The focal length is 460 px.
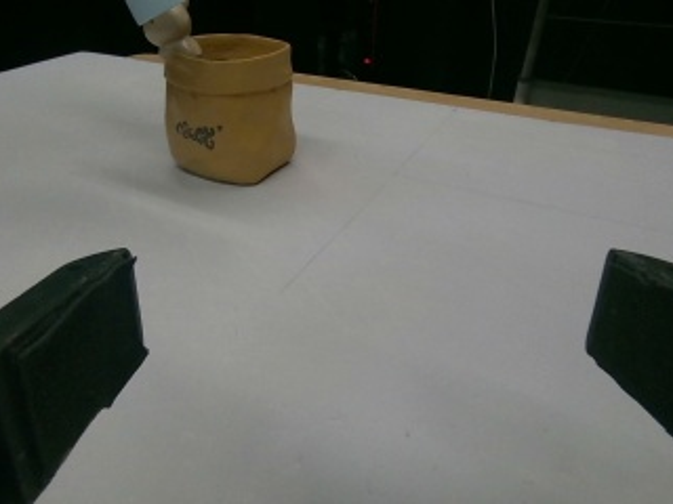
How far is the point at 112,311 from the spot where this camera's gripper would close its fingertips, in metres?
0.06

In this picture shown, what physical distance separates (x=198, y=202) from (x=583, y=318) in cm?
21.2

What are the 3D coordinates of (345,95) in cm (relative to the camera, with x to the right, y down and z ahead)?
(0.9, -15.3, 44.5)

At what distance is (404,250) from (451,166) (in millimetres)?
106

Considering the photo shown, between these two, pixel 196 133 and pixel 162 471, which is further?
pixel 196 133

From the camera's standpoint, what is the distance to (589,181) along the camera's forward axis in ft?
0.97

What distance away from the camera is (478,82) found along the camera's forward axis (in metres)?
1.64

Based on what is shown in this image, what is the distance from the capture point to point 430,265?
225 millimetres

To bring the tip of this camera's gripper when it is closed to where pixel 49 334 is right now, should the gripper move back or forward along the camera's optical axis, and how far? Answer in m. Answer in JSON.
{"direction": "back", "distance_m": 0.053}

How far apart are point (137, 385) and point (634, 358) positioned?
0.15 m

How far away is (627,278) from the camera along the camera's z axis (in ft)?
0.26

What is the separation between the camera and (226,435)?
150mm

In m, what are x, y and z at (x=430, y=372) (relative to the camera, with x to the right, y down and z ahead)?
(0.035, 0.045, 0.172)

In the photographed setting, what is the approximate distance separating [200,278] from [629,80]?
164.6 cm

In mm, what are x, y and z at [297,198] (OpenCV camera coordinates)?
(-24, -33, 280)

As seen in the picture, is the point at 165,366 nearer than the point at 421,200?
Yes

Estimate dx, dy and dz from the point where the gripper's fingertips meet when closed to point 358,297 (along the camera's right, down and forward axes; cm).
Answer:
(0.4, 1.4, 9.3)

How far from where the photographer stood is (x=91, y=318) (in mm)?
69

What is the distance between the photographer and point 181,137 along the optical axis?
0.936ft

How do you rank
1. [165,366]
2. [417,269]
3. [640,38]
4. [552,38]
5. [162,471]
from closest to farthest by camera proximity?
1. [162,471]
2. [165,366]
3. [417,269]
4. [640,38]
5. [552,38]

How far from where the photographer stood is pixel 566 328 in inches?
7.49

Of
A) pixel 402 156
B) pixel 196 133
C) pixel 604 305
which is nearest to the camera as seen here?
pixel 604 305

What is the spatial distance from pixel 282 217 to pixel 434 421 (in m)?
0.15

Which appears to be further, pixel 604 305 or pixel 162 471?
pixel 162 471

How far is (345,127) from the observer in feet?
1.23

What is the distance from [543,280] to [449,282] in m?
0.04

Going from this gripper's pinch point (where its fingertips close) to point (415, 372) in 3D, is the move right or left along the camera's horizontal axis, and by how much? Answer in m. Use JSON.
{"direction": "right", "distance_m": 0.023}
